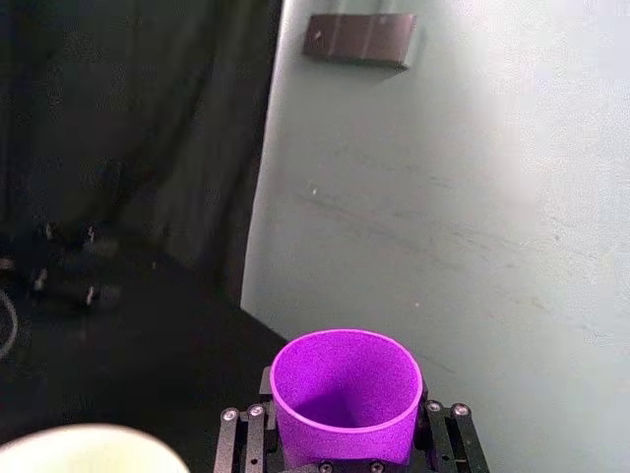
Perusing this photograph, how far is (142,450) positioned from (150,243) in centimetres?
60.3

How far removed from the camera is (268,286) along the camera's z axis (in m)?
1.000

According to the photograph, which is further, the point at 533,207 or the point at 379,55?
the point at 379,55

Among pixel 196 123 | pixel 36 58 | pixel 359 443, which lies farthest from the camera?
pixel 196 123

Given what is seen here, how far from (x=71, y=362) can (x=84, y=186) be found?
482 millimetres

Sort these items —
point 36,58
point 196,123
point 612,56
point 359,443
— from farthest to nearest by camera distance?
1. point 196,123
2. point 36,58
3. point 612,56
4. point 359,443

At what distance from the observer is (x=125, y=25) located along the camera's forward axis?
0.712m

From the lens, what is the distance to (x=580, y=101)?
22.87 inches

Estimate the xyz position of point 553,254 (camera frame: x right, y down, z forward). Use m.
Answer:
(0.378, 0.028, 0.607)

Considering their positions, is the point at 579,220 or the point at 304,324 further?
the point at 304,324

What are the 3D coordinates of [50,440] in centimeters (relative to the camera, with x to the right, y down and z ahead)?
(-16.4, 12.7, 23.9)

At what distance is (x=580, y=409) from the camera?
59.2cm

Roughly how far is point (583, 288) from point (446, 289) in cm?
21.1

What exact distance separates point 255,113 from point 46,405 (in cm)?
70.3

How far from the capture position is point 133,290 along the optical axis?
59.8 centimetres

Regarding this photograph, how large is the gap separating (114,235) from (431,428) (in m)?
0.804

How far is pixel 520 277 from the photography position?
63.7cm

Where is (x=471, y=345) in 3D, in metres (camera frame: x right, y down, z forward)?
(0.281, 0.194, 0.691)

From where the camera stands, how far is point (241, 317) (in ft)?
1.977

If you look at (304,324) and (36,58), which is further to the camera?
(304,324)

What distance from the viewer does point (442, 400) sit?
730mm

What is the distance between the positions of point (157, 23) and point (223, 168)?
32.0 centimetres

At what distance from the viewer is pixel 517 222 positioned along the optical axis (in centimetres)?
63.8
